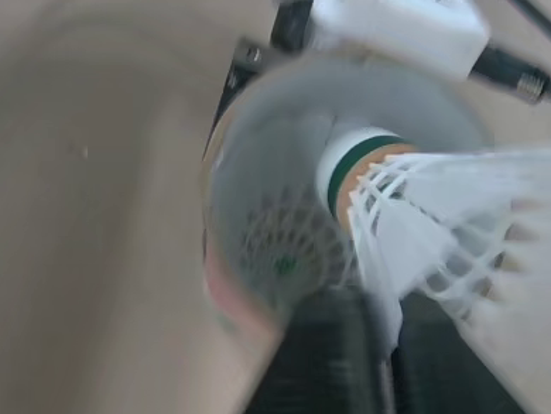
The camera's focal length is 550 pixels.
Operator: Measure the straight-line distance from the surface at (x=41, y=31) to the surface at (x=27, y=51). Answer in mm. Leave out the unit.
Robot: 16
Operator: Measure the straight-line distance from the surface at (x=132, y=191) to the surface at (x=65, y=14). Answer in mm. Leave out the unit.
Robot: 123
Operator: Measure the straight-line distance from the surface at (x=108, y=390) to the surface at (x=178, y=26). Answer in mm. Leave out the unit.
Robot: 215
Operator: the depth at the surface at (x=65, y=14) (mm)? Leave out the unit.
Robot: 324
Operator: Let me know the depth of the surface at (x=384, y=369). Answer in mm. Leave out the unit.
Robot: 70
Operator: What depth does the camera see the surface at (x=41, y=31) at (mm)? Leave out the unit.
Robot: 313
